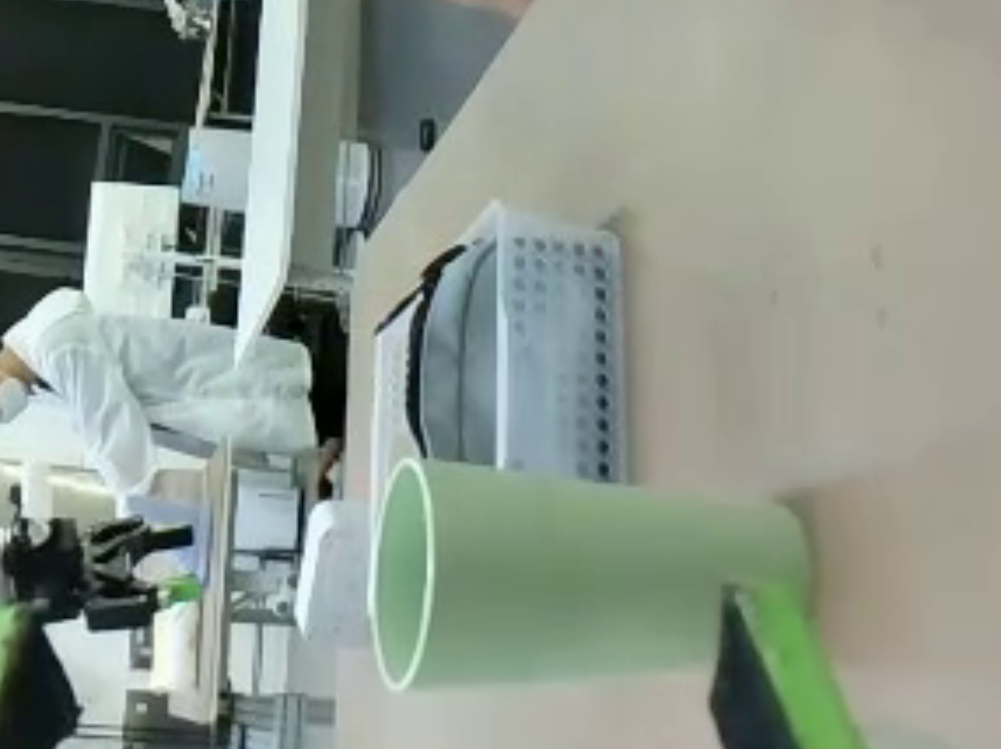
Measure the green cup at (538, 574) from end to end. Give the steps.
Real size ≈ 17.3 cm
Edge pixels: (372, 574), (806, 574)
Size in pixels = 806 - 372 = 434 px
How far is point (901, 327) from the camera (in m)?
0.42
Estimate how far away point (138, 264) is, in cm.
520.5
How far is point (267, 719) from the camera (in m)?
2.65
